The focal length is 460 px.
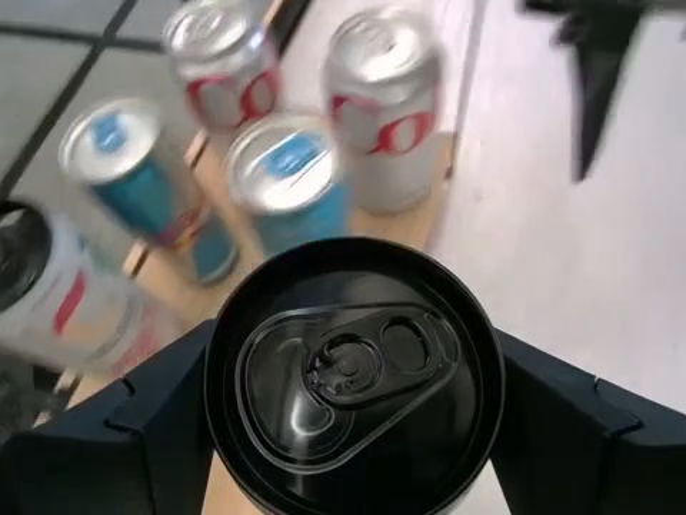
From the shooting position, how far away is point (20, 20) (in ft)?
6.56

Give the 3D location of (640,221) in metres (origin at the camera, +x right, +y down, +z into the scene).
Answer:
(0.220, -0.027, 0.363)

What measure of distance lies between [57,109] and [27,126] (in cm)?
13.5

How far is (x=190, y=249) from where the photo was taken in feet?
0.91

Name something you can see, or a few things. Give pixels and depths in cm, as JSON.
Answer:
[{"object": "canned beverage", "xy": [349, 375], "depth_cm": 8.8}]

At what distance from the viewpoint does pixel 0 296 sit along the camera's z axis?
161 mm

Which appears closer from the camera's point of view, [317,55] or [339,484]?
[339,484]

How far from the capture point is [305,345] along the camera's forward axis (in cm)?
9.2

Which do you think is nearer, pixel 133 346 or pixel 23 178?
pixel 133 346

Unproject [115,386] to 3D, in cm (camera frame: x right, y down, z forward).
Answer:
(-3.6, 2.0, 6.9)

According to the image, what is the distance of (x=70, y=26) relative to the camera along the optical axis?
6.337 ft

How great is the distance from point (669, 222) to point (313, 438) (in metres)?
0.37

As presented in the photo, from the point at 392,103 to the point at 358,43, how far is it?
1.48 inches

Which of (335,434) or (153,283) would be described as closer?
(335,434)

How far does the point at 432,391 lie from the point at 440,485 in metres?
0.02

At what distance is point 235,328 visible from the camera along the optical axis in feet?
0.30

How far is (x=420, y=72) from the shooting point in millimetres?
236

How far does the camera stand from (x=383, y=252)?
0.10 meters
